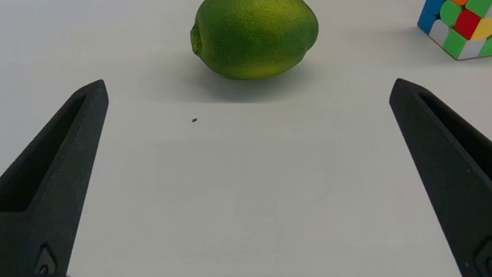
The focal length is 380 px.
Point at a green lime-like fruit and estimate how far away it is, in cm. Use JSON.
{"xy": [254, 29], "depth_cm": 23.6}
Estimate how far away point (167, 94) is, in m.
0.268
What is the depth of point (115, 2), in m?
0.378
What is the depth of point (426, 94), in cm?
10.7
